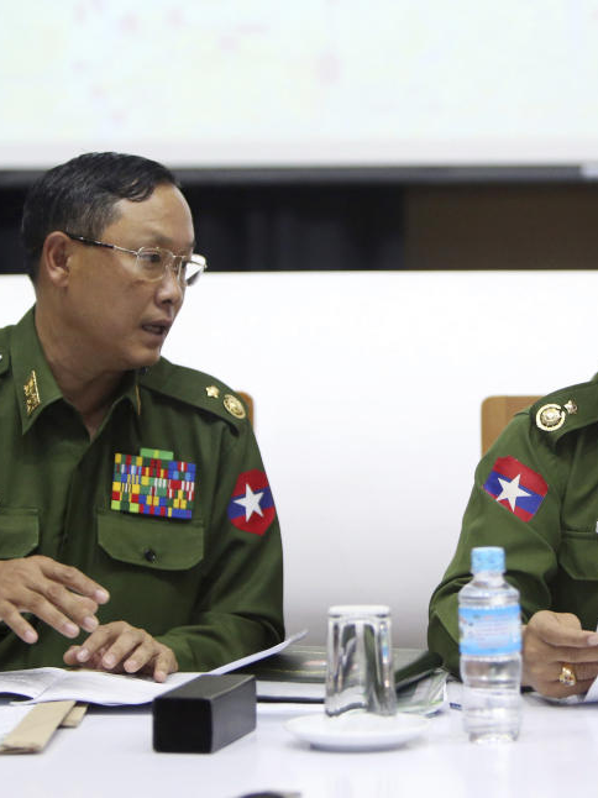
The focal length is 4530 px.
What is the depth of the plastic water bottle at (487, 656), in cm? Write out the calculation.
Edges: (490, 546), (490, 740)
Real size ≈ 18.9 cm
Size in the image = 740 − 546 = 194 px
Distance from the camera = focal length × real size ÷ size in the image = 4530 × 18.9 ÷ 194 = 441.3 cm
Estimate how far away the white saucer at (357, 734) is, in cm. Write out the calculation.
Edges: (287, 728), (427, 728)
Real size ≈ 13.5 cm
Size in the image = 427 − 287 = 140 px
Distance from the camera = focal length × real size ÷ size in the image = 4530 × 13.5 ÷ 140 = 436.8 cm
